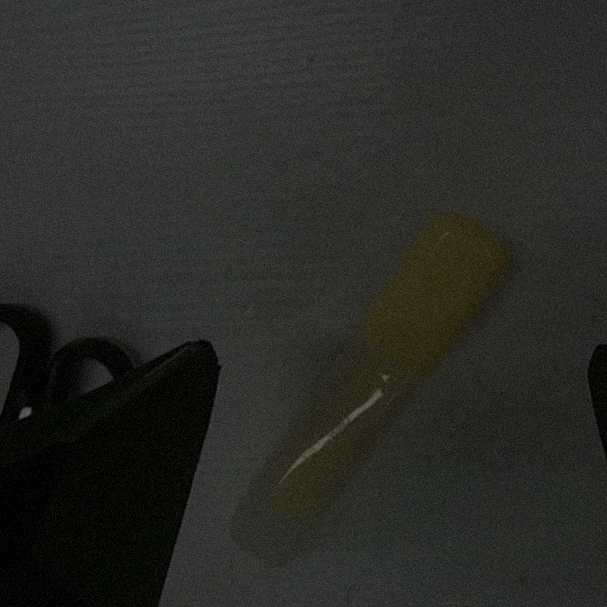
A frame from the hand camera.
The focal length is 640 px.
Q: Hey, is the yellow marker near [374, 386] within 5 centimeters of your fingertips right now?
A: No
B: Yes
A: B
